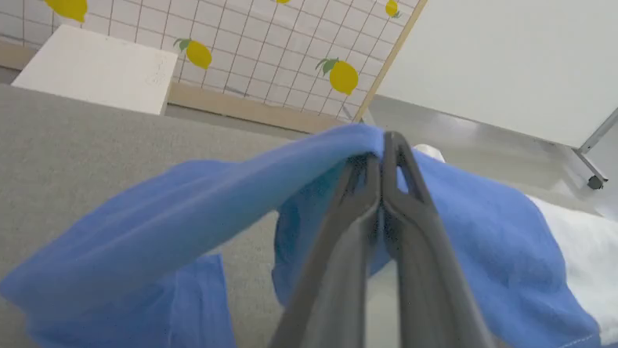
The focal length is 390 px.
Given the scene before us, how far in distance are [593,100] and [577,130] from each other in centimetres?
15.8

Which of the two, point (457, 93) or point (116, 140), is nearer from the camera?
point (116, 140)

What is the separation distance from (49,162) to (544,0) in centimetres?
126.0

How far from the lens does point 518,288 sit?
150 mm

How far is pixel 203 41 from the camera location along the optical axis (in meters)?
0.848

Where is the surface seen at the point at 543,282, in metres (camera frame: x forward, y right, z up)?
(0.152, 0.096, -0.045)

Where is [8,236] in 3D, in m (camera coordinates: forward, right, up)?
(0.281, -0.195, -0.039)

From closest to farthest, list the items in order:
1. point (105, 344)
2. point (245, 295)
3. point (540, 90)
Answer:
point (105, 344), point (245, 295), point (540, 90)

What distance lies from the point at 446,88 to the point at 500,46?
8.66 inches

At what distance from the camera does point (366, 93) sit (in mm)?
997

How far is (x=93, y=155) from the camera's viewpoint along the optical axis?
1.149 ft

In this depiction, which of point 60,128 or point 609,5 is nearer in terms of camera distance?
point 60,128

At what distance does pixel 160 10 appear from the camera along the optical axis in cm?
78.7

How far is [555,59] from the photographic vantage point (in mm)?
1189

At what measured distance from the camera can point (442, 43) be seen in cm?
110.5

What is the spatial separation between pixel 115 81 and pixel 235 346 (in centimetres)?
62.9

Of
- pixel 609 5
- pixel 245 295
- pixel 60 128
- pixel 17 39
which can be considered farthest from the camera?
pixel 609 5

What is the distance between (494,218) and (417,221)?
0.081 m

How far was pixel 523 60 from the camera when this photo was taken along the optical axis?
1.181 metres

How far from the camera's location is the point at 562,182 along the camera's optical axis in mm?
1469

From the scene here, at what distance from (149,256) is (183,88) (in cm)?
85.9

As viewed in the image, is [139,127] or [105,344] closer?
[105,344]

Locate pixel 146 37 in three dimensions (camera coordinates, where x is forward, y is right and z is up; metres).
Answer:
(0.830, -0.342, 0.291)
